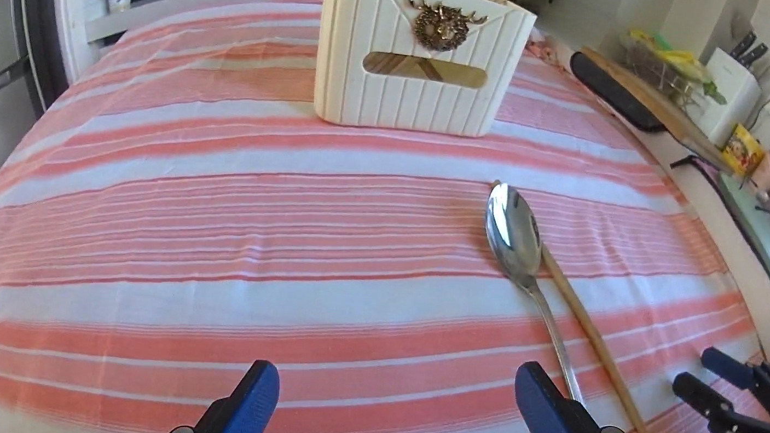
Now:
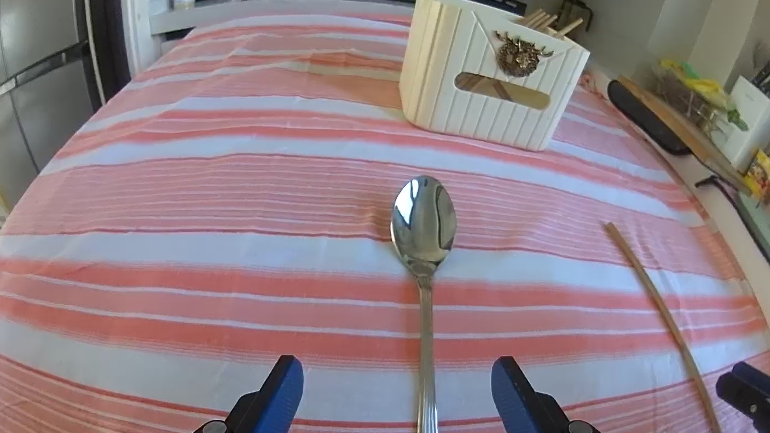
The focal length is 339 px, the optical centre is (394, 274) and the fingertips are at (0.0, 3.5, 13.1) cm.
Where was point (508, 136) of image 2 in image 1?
[438, 122]
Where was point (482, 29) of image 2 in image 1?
out of view
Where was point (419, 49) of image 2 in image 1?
[323, 30]
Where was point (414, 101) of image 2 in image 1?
[320, 92]
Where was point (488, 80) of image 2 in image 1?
[409, 58]
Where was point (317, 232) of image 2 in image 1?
[186, 276]
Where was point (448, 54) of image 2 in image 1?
[351, 31]
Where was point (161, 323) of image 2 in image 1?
[54, 390]
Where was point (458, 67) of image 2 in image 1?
[365, 46]
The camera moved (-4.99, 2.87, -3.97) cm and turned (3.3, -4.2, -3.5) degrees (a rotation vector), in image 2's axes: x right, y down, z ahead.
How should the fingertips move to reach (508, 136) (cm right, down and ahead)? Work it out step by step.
In image 1: (438, 122)
Lens distortion: too large to triangulate
Depth ~ 30.2 cm
Right of the camera ~ 11.3 cm
Down from the camera ~ -13.6 cm
Offset = (right, down, depth) - fingertips = (11.3, -13.6, 30.2) - (0.0, 3.5, 13.1) = (11.3, -17.1, 17.1) cm
Is that point where the fingertips would close? no
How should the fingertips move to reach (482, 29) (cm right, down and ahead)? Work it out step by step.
In image 1: out of view, so can't triangulate
Depth ~ 21.5 cm
Right of the camera ~ 7.1 cm
Down from the camera ~ -19.8 cm
Offset = (right, down, depth) - fingertips = (7.1, -19.8, 21.5) - (0.0, 3.5, 13.1) = (7.1, -23.3, 8.4) cm
Is that point where the fingertips would close? no
